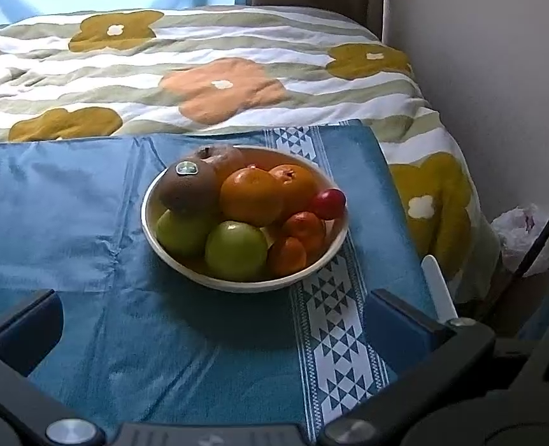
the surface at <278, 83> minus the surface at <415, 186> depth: 0.273 metres
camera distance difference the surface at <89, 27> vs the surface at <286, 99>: 0.228 metres
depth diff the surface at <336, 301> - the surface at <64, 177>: -0.097 metres
